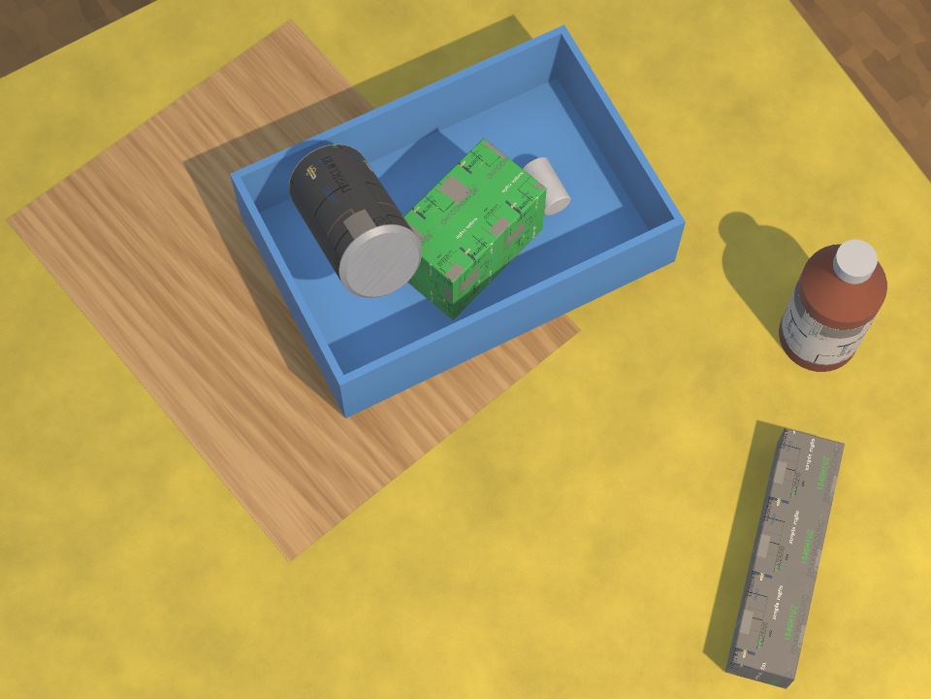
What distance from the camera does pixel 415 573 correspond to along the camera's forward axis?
1391 mm

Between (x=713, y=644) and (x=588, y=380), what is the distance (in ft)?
0.76

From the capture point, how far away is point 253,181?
4.744 feet

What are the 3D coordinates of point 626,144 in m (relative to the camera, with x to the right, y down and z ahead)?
(0.129, -0.164, 1.447)

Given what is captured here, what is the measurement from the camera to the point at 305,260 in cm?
148.3

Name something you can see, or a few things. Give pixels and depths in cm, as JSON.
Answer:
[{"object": "can", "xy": [355, 221], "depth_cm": 133.8}, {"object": "box", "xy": [785, 559], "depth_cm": 135.8}]

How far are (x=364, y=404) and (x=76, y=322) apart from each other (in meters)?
0.25

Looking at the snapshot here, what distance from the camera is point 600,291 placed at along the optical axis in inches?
57.67

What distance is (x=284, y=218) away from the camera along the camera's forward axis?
1.50 meters

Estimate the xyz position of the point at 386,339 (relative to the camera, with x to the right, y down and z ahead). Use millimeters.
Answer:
(-64, -8, 1458)

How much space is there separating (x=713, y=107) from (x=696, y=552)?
0.39 m

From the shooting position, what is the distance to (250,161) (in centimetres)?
151.9

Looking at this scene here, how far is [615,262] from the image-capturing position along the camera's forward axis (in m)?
1.42

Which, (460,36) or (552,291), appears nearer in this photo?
(552,291)

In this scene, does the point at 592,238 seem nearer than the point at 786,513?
No

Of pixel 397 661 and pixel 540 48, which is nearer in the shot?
pixel 397 661

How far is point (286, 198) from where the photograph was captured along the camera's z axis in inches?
59.05

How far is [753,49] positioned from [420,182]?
313 millimetres
